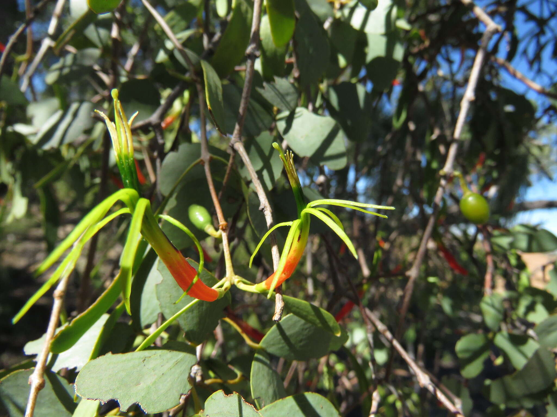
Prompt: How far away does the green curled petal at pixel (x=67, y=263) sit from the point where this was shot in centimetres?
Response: Maybe 8.6 cm.

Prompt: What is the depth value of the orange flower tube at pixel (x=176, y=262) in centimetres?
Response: I'd estimate 10.5 cm.

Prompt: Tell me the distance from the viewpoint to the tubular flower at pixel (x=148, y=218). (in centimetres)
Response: Roughly 10.0 cm.

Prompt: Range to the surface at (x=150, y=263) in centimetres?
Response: Looks like 15.4 cm.

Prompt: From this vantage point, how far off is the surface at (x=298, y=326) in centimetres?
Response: It's about 15.1 cm away.

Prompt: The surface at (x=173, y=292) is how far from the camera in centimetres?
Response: Looks like 13.7 cm.

